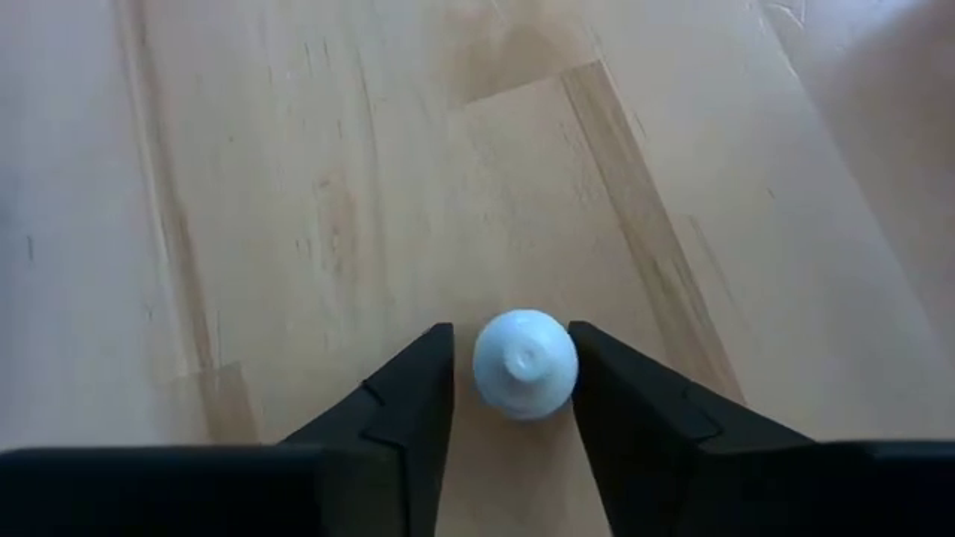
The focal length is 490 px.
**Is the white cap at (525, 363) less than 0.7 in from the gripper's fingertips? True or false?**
False

